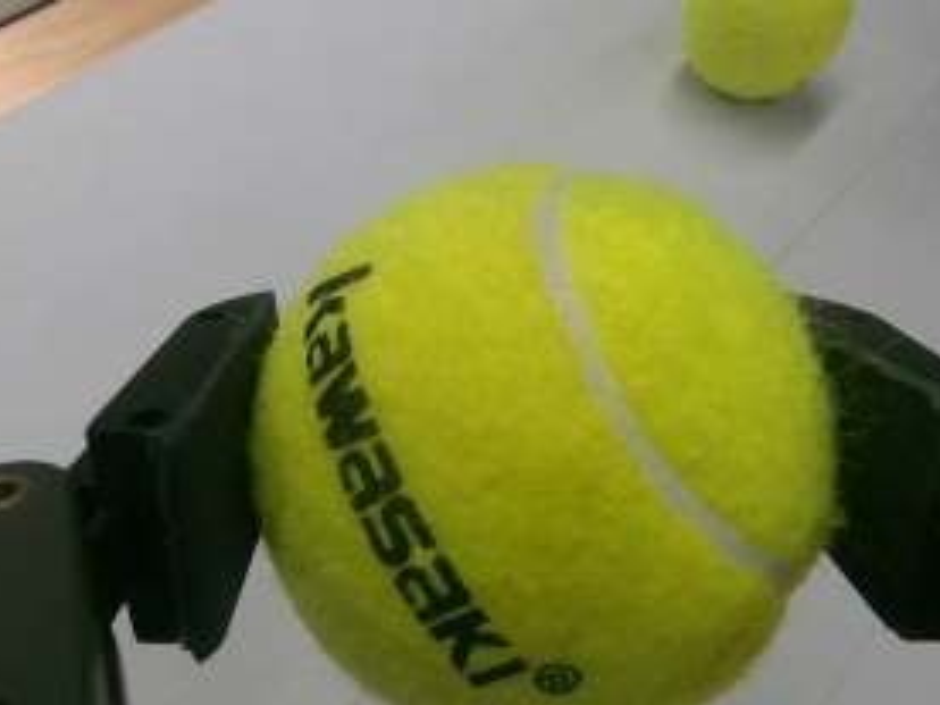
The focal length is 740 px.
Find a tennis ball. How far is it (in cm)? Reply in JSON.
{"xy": [543, 430], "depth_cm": 7.2}
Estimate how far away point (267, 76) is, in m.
0.340
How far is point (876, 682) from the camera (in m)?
0.198
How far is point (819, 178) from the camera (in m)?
0.301
